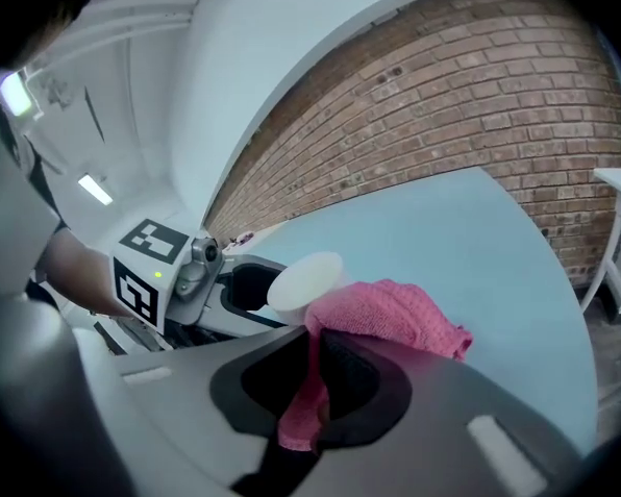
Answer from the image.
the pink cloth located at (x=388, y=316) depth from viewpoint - 8.9 centimeters
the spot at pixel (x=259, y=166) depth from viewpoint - 110.3 centimeters
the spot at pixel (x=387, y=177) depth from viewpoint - 63.1 centimeters
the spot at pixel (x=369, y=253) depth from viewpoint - 28.0 centimeters
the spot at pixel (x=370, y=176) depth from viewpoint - 67.7 centimeters
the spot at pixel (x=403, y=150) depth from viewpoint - 52.1 centimeters
